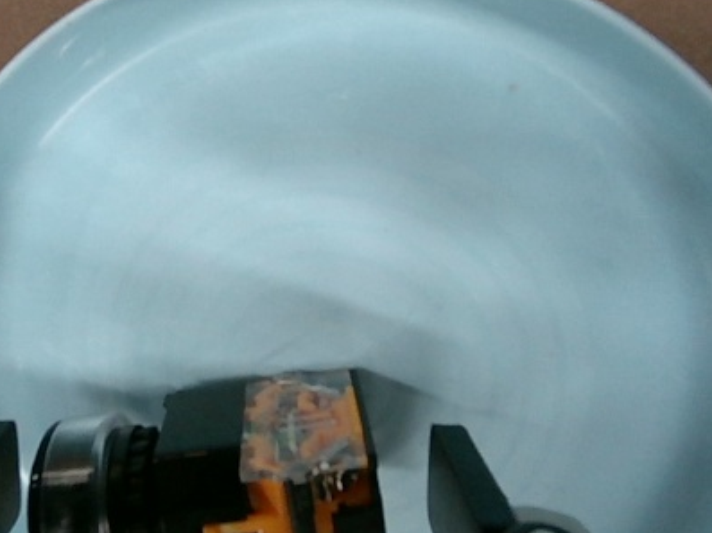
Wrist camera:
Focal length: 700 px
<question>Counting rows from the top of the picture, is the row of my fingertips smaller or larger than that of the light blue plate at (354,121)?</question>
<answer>larger</answer>
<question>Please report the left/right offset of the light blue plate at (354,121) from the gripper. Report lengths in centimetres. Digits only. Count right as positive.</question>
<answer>+2.7</answer>
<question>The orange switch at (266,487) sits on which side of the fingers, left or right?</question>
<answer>right</answer>
